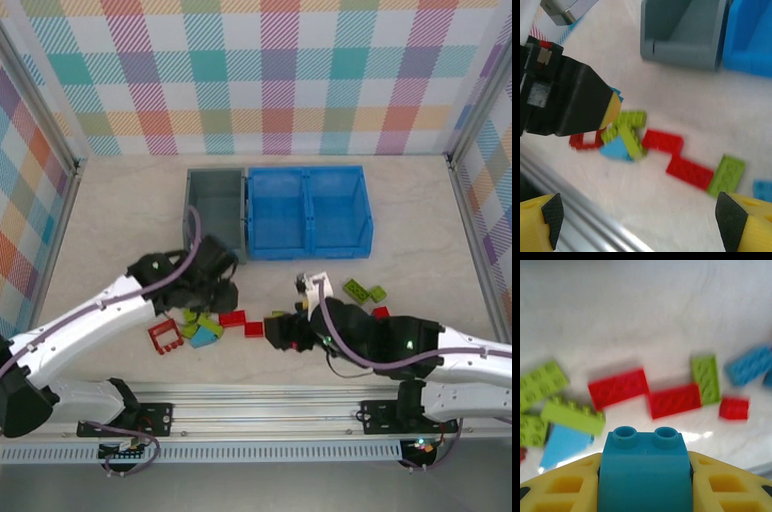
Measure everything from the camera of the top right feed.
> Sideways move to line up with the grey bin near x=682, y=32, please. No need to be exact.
4 inches to the right.
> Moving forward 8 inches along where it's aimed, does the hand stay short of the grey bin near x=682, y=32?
Yes.
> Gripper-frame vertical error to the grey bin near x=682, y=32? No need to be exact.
2 inches up.
